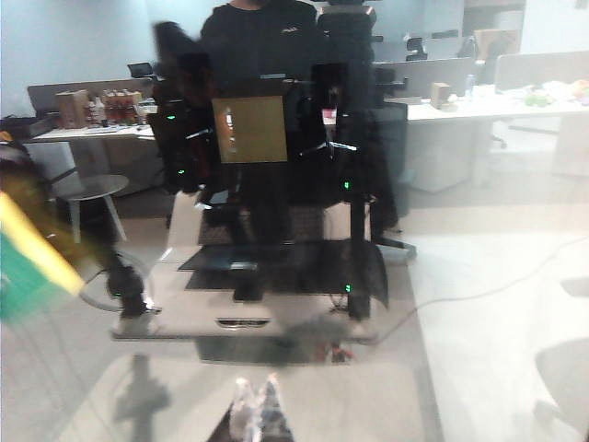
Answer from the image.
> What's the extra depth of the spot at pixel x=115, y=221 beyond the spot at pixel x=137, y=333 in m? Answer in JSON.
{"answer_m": 2.35}
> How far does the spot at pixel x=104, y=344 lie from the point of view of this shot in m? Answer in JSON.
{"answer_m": 1.11}
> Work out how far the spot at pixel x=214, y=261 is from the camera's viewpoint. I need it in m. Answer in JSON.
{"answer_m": 1.35}
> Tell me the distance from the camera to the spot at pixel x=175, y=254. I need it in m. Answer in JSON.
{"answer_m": 1.46}
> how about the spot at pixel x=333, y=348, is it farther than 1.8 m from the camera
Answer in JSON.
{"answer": false}
